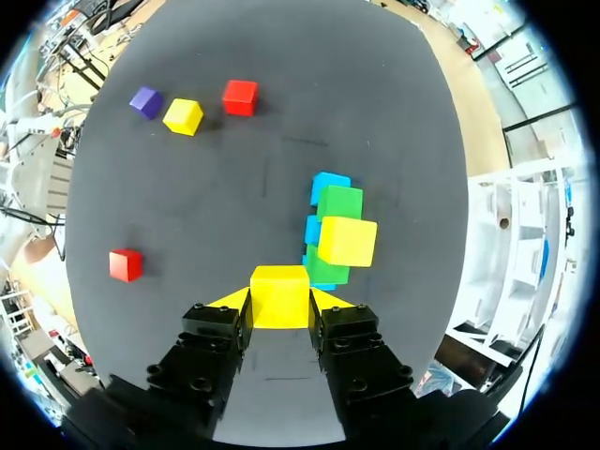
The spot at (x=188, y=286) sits 19.1 cm from the camera.
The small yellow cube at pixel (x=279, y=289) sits 9.9 cm from the camera.
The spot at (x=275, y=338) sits 20.1 cm from the camera.
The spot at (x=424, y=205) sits 22.3 cm from the camera.
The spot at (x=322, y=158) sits 20.8 cm from the camera.
